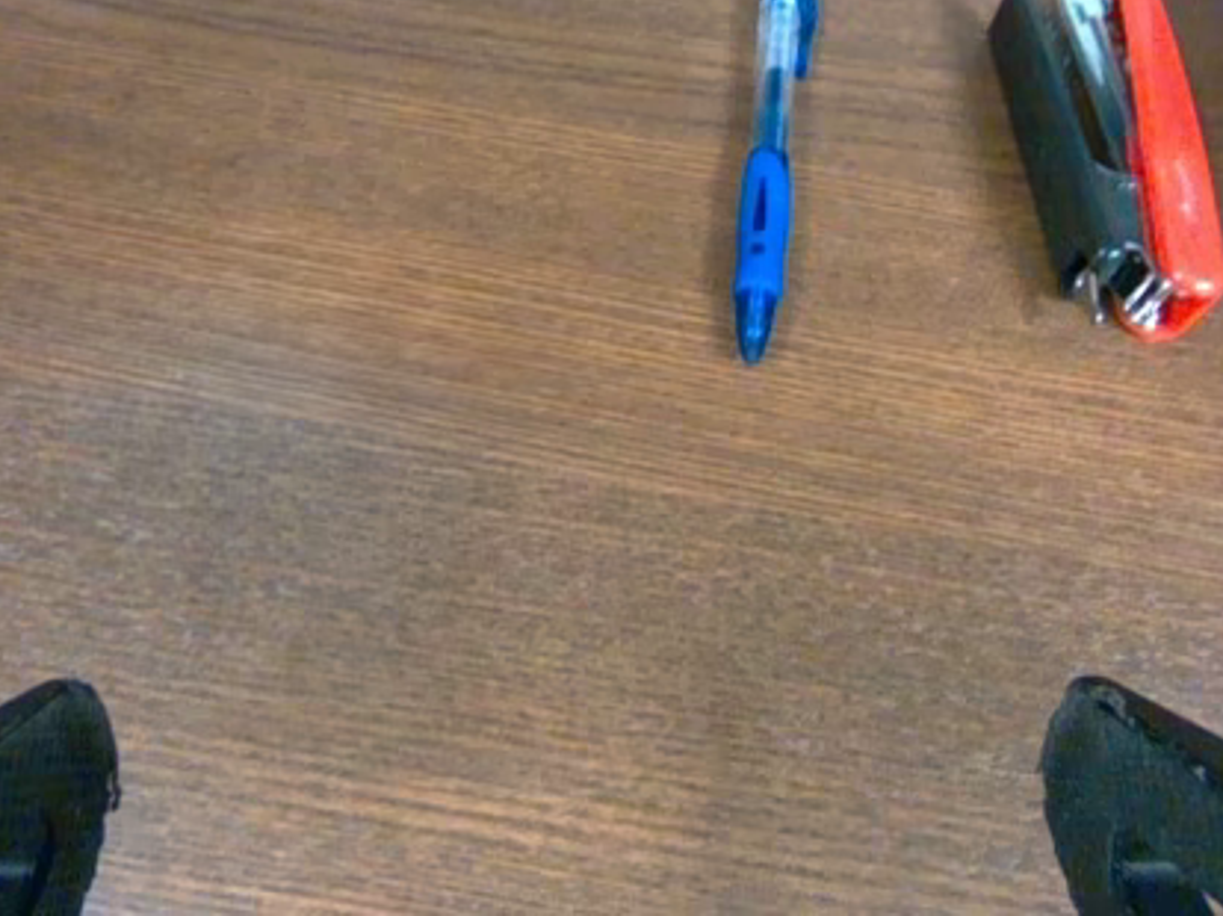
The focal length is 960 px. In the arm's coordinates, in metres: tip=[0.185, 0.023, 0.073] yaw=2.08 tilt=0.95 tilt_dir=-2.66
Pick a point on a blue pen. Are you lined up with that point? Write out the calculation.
Blue pen: pixel (787, 1)
Spot straight below the gripper: (564, 803)
Error right in the picture ~ 0.056 m
Error up in the picture ~ 0.198 m
Picture right, in the arm's axes = (cos(yaw), sin(yaw)) = (cos(2.08), sin(2.08)) = (-0.487, 0.873)
Picture up, in the arm's axes = (-sin(yaw), cos(yaw)) = (-0.873, -0.487)
Move = error right * picture right + error up * picture up = 0.056 * (-0.487, 0.873) + 0.198 * (-0.873, -0.487) = (-0.200, -0.048) m
Goal = tip + move = (0.185, 0.023) + (-0.200, -0.048) = (-0.015, -0.025) m
Length of the move = sqrt((-0.200)**2 + (-0.048)**2) = 0.206 m
Lined up (within 0.02 m)? 0.206 >= 0.02, so no
